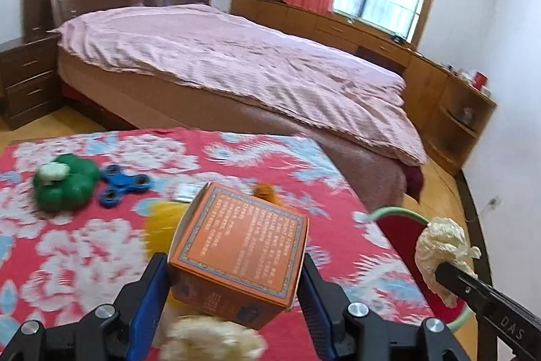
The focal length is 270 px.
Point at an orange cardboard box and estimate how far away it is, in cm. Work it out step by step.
Position in the image: (238, 246)
Edge pixels: (174, 236), (298, 279)
Size in pixels = sqrt((298 - 174)^2 + (279 - 236)^2) = 131 px
True size: about 5.0 cm
Depth = focal length * true size / size in pixels = 270 * 5.0 / 131 = 10.3 cm
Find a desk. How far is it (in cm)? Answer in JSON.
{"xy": [17, 250], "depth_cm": 21.9}
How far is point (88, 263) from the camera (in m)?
0.23
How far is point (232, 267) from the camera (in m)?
0.10
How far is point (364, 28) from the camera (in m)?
2.51
